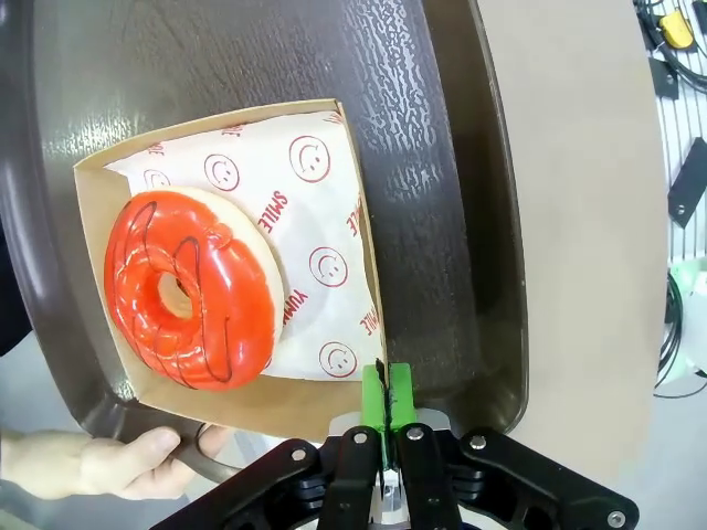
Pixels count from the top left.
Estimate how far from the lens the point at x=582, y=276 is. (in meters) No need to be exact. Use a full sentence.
The estimated depth of the point at x=582, y=276 from the camera is 0.43 m.
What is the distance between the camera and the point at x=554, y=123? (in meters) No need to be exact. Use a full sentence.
In camera coordinates, the point at x=554, y=123 has a depth of 0.39 m.
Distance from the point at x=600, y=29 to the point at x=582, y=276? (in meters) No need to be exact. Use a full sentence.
A string stretched from the point at x=582, y=276 to the point at x=600, y=29 would measure 0.31 m.
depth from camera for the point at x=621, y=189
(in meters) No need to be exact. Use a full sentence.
In this image, the depth of the point at x=621, y=189 is roughly 0.40 m.
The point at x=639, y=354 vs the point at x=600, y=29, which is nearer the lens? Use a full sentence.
Between the point at x=639, y=354 and the point at x=600, y=29, the one that comes first in depth is the point at x=600, y=29.
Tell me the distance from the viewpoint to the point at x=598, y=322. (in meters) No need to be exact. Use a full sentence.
Judging by eye, the point at x=598, y=322 is 0.44 m from the camera.
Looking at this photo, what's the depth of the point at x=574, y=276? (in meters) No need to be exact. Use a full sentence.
The z-distance from the camera to the point at x=574, y=276 is 0.43 m.
